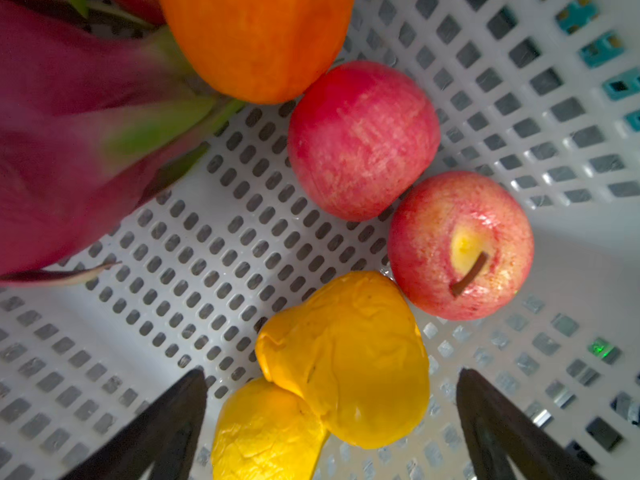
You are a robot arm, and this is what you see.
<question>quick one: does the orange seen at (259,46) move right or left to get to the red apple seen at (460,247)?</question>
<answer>right</answer>
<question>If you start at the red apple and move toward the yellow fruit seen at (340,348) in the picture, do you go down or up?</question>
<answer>down</answer>
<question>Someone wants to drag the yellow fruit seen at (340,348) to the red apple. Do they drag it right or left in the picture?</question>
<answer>right</answer>
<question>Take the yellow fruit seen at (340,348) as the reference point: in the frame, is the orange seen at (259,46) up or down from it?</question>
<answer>up</answer>
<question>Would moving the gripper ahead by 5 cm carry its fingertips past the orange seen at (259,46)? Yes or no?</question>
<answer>Yes.</answer>
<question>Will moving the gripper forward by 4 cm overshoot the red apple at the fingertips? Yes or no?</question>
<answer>Yes.</answer>
